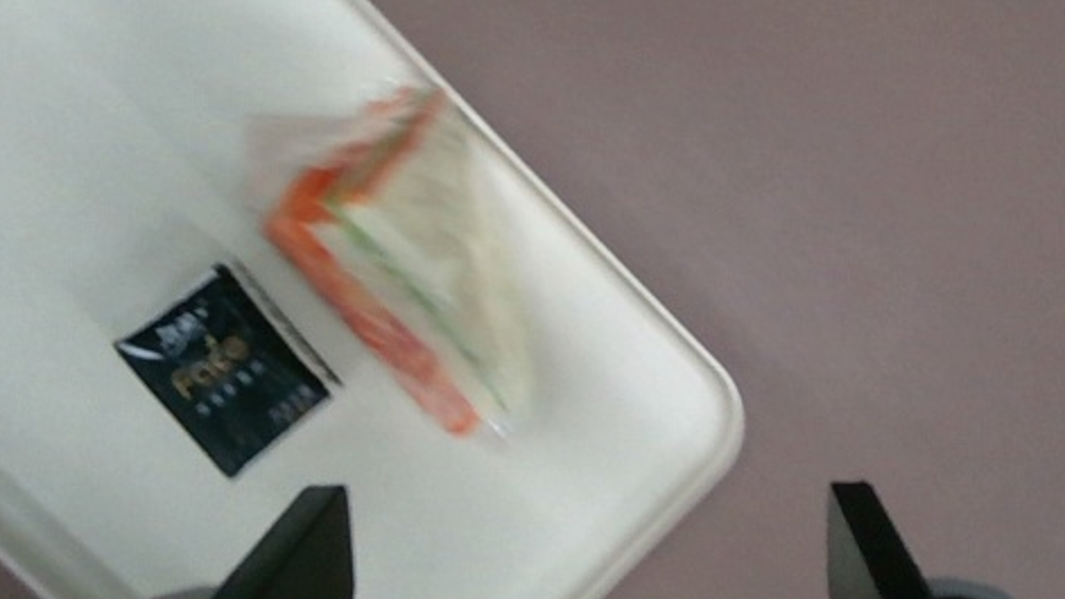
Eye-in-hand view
Does moving the sandwich a short way to the right in the image take it farther from the small black packet at 224,367?
Answer: yes
From the viewpoint of someone facing the lens, which side is the small black packet at 224,367 on when compared to the sandwich, right or left?
Answer: right
Sliding the cream tray at 102,62 straight sideways out of the frame, which way is the longer trip, right or left?
Answer: right
For a grab at the centre of this view, which way should the robot correct to get the cream tray at 102,62, right or left?
Answer: left
